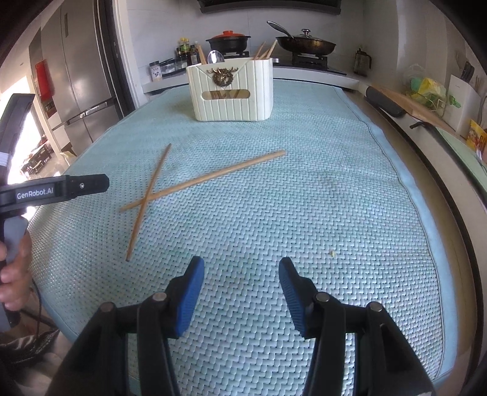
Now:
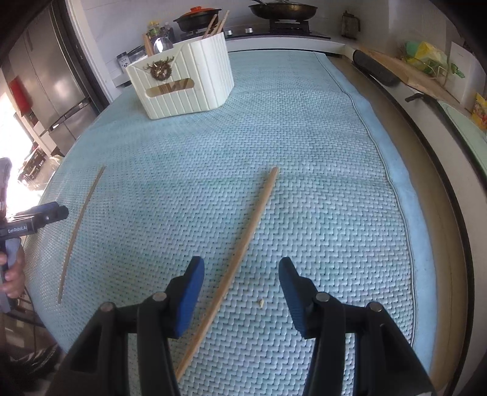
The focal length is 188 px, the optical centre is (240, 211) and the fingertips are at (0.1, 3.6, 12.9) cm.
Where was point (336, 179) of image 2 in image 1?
[366, 177]
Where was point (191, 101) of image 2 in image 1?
[243, 110]
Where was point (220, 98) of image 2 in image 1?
[267, 112]
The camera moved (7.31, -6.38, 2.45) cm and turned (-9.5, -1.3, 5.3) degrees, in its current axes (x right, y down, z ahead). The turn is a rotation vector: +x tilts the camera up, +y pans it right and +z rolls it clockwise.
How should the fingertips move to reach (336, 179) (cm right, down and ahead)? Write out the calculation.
Same point in image 1: (366, 177)
Lens distortion: too large to triangulate
Depth by eye ≈ 17.4 cm
Right of the camera ≈ 9.9 cm
Down from the camera ≈ -3.3 cm
From the fingertips = (right, down, depth) − fingertips = (9.9, -3.3, 17.4) − (0.1, 3.6, 12.9) = (9.8, -6.9, 4.5) cm
Would the fingertips close on that exact spot? no
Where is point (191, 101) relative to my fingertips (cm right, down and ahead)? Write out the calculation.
Same point in image 1: (243, 110)
Lens distortion: too large to triangulate
Depth by eye ≈ 26.5 cm
Right of the camera ≈ -8.1 cm
Down from the camera ≈ -18.1 cm
From the fingertips = (right, down, depth) − fingertips = (-8.1, -18.1, 26.5) − (0.1, 3.6, 12.9) = (-8.2, -21.7, 13.6) cm
Would the fingertips close on that exact spot? no
